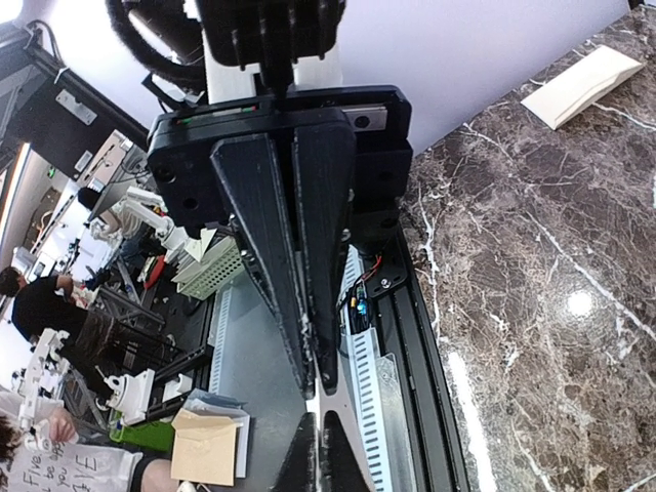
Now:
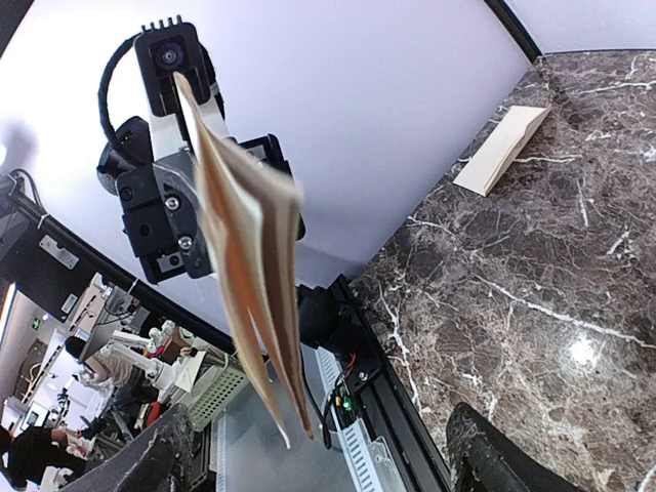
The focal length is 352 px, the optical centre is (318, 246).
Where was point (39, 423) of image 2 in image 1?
[45, 273]
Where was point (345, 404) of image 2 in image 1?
[360, 306]
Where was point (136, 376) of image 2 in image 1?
[146, 229]
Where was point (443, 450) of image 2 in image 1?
[452, 387]
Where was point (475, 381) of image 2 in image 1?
[501, 326]
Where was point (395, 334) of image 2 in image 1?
[427, 247]
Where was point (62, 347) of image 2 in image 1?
[74, 197]
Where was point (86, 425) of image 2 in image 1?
[91, 276]
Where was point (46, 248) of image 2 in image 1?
[63, 103]
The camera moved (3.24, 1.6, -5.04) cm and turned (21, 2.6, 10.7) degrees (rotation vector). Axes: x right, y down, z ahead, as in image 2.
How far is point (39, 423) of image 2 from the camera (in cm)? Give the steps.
Match in image 1: (45, 273)
Lens distortion: too large to triangulate
Depth by eye ≈ 208.0 cm
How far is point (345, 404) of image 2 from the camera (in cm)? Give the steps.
Match in image 1: (360, 306)
Lens distortion: too large to triangulate
Depth by eye ≈ 51.2 cm
